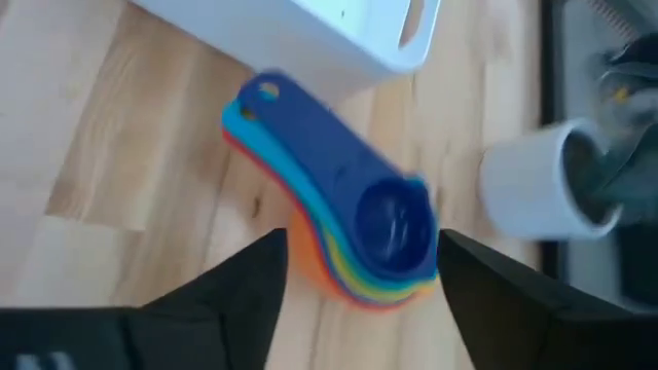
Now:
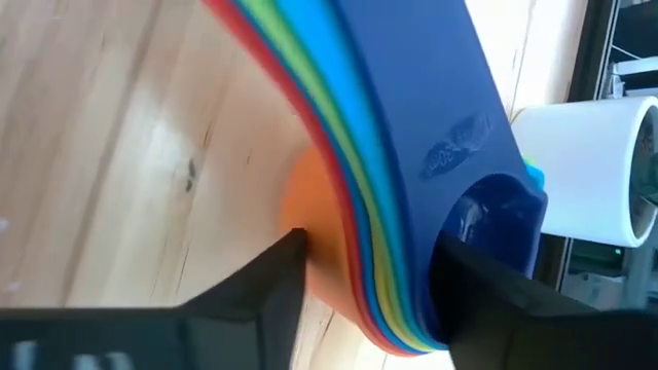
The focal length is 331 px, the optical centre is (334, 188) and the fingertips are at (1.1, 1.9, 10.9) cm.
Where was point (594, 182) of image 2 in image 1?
[539, 190]
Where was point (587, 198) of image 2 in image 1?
[538, 203]
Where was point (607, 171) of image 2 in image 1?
[544, 181]
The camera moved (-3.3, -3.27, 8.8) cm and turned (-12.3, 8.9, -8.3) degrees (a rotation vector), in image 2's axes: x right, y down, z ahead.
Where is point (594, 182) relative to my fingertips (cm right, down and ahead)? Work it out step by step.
Match in image 1: (539, 190)
Lens distortion: small
Without the rotation = (539, 190) rotated by (12.3, -8.9, 8.3) degrees = (478, 145)
Shift in x = 478 - 594 = -116 px
Pixels from centre = 478 - 334 = 144 px
Depth = (focal length * move right - pixels from centre * move ahead) / shift = (331 * (-3.3) - 144 * 8.8) / (-116) = (-1092.3 - 1267.2) / (-116) = -2359.5 / (-116) = 20.3 cm
Right of the camera ≈ 16.2 cm
Down from the camera ≈ -0.4 cm
Offset = (right, down, depth) - fingertips = (16.2, -0.4, 20.3) - (1.1, 1.9, 10.9) = (15.1, -2.3, 9.4) cm
Would the fingertips close on that exact spot? no
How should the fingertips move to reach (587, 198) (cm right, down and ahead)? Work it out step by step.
Match in image 1: (538, 203)
Lens distortion: small
Without the rotation = (538, 203) rotated by (12.3, -8.9, 8.3) degrees = (475, 157)
Shift in x = 475 - 587 = -112 px
Pixels from centre = 475 - 334 = 141 px
Depth = (focal length * move right - pixels from centre * move ahead) / shift = (331 * (-3.3) - 141 * 8.8) / (-112) = (-1092.3 - 1240.8) / (-112) = -2333.1 / (-112) = 20.8 cm
Right of the camera ≈ 16.2 cm
Down from the camera ≈ 0.6 cm
Offset = (right, down, depth) - fingertips = (16.2, 0.6, 20.8) - (1.1, 1.9, 10.9) = (15.1, -1.3, 9.9) cm
Would the fingertips close on that exact spot? no
